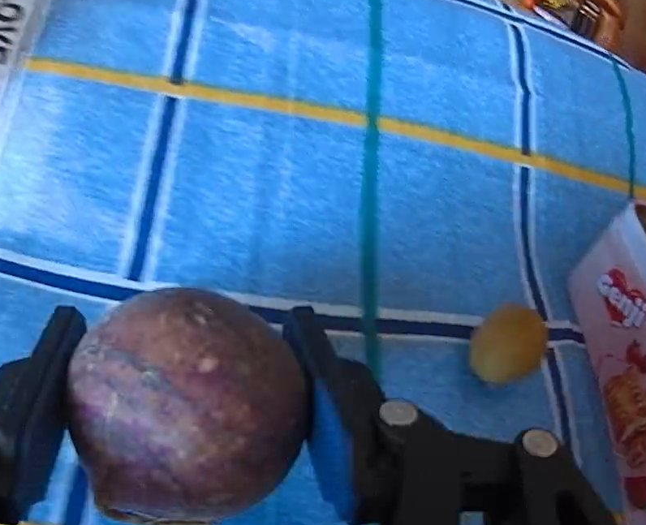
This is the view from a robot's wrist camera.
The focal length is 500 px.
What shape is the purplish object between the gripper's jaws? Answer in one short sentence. It is roughly round, like a ball.
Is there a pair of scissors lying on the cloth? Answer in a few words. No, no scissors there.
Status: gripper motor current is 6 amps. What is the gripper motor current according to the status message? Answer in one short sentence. The gripper motor current is 6 amps.
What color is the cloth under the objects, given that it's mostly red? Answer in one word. Blue
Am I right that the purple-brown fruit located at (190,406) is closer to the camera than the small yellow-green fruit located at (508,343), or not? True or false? true
